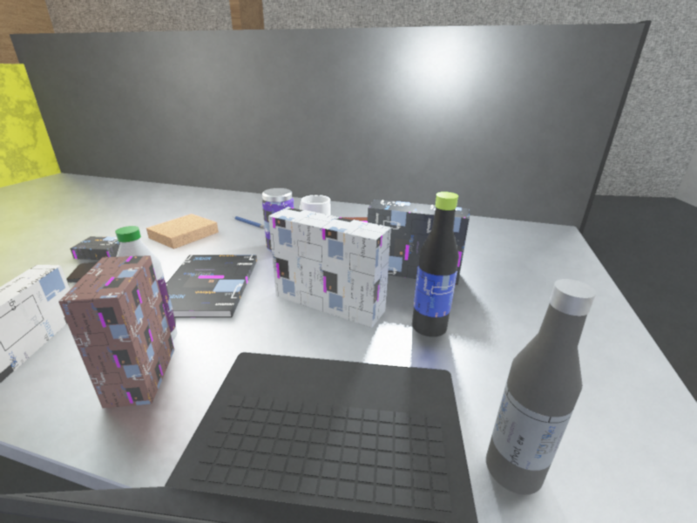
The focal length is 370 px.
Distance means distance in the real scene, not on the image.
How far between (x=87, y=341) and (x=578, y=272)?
2.943 feet

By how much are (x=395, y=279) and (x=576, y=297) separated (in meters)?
0.492

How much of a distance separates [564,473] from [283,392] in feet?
1.100

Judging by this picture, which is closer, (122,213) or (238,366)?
(238,366)

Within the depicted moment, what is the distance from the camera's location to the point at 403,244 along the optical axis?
2.465 ft

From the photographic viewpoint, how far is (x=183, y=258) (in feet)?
2.793

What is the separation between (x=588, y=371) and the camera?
0.542 meters

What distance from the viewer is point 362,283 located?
599 mm

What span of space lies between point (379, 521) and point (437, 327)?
34.8 centimetres

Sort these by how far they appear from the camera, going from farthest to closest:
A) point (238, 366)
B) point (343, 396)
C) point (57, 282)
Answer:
point (57, 282) > point (238, 366) > point (343, 396)

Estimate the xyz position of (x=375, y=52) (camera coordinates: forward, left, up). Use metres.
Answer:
(1.011, -0.075, 0.571)

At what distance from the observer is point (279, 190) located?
85.2 centimetres

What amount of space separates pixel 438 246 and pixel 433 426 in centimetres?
24.5

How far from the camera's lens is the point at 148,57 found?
3.950 ft

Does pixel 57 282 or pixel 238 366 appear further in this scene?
pixel 57 282

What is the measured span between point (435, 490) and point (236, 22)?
5.587 ft

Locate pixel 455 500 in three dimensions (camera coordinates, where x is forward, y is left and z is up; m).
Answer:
(0.364, -0.105, -0.236)

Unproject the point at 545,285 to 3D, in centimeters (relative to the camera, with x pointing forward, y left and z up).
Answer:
(76.2, -40.7, -4.9)

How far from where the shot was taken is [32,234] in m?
0.961

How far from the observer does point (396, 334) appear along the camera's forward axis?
0.614 metres

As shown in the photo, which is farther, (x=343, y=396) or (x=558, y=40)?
(x=558, y=40)

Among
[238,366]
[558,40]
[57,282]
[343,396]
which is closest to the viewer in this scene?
[343,396]

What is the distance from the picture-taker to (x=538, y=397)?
326 millimetres
